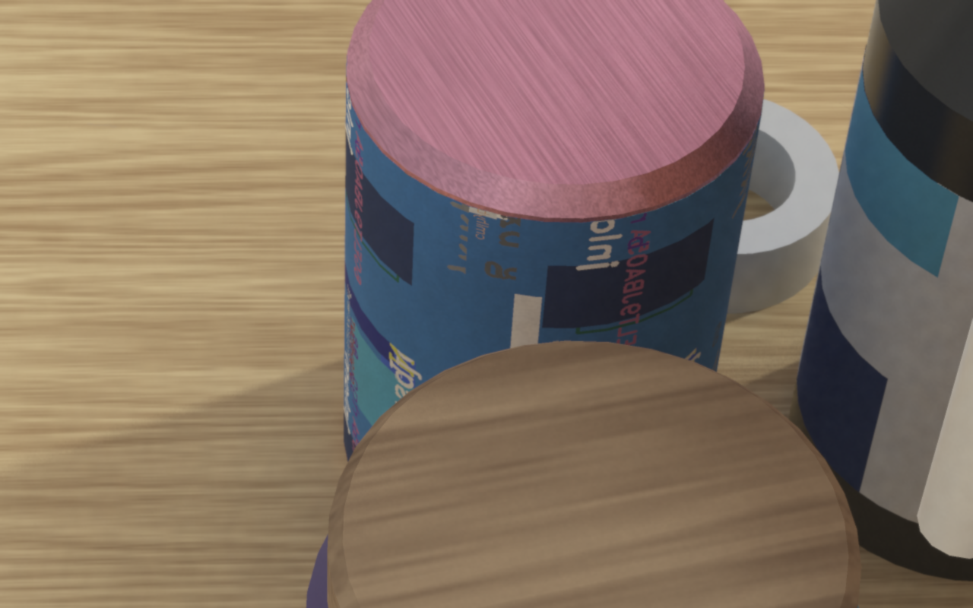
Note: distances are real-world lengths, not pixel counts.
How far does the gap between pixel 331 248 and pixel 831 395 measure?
12.5 cm

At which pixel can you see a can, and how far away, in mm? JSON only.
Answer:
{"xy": [540, 182], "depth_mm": 419}

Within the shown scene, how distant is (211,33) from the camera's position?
0.604m

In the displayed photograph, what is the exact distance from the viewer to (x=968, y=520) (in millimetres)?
303

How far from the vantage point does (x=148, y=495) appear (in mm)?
509

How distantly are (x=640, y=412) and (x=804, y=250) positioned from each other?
0.205 metres

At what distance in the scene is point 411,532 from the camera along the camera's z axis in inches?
13.05

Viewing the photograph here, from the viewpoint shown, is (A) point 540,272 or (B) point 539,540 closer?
(B) point 539,540

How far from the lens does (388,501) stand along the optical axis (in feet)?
1.098

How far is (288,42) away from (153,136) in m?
0.045

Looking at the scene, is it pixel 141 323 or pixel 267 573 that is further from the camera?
pixel 141 323

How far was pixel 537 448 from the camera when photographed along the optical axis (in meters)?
0.342

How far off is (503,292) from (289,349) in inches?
4.47

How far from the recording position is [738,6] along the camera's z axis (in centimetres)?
62.0

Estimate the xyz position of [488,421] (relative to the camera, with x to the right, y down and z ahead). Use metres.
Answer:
(0.000, 0.016, 0.345)

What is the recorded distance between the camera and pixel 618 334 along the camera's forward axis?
0.444 meters

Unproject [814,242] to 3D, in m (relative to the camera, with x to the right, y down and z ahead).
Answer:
(0.071, -0.013, 0.547)

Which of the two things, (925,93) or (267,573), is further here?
(267,573)
